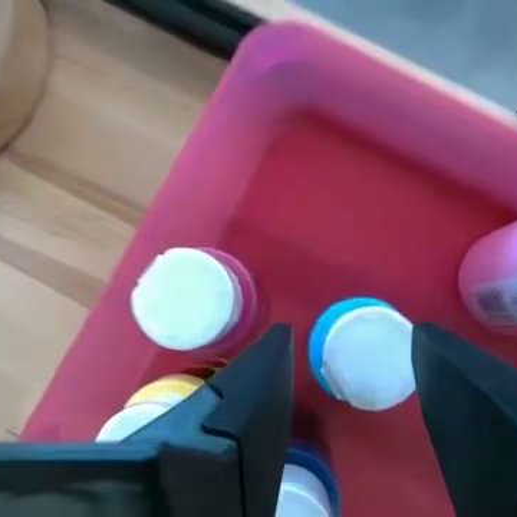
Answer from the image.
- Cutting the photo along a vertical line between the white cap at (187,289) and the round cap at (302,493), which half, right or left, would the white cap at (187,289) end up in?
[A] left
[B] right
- [A] left
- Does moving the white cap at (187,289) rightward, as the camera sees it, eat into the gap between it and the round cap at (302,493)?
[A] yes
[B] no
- [A] yes
